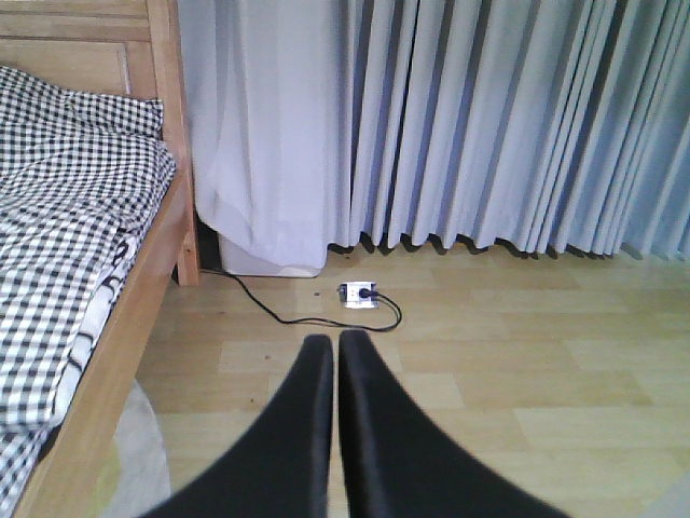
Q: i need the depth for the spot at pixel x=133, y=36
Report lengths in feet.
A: 4.4
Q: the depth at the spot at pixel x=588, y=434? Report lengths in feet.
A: 4.2
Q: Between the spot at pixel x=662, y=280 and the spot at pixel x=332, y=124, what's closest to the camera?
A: spot at pixel x=332, y=124
